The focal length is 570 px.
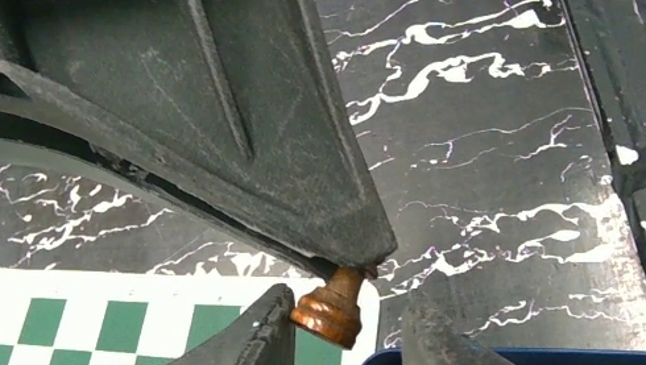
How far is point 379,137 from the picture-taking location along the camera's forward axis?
0.40 metres

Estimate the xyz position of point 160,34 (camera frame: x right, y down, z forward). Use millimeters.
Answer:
(-33, -30, 122)

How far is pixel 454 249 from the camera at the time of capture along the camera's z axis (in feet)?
1.12

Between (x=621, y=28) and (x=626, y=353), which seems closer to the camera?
(x=626, y=353)

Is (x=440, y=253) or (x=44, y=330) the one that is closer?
(x=440, y=253)

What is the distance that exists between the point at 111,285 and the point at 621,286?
0.34 meters

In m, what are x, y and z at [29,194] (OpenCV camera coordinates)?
(-0.249, 0.011, 0.500)

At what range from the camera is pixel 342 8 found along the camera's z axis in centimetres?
46.8

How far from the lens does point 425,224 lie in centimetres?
35.7

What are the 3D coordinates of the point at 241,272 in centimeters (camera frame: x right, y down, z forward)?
(-5.4, 6.1, 38.8)

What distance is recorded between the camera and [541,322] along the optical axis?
30.5 cm

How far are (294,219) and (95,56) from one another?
0.05 meters

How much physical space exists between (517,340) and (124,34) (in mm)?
264

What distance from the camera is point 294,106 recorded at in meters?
0.12

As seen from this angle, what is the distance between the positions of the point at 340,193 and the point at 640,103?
0.30 meters

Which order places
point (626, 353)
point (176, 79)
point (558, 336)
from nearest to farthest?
1. point (176, 79)
2. point (626, 353)
3. point (558, 336)

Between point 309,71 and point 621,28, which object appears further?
point 621,28

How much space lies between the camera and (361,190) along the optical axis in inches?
4.87

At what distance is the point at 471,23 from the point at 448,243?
0.17m

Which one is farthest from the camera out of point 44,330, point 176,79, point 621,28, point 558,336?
point 44,330

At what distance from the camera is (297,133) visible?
12.4cm

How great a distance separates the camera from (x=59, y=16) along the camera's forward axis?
11.9cm

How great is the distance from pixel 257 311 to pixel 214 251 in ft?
0.96
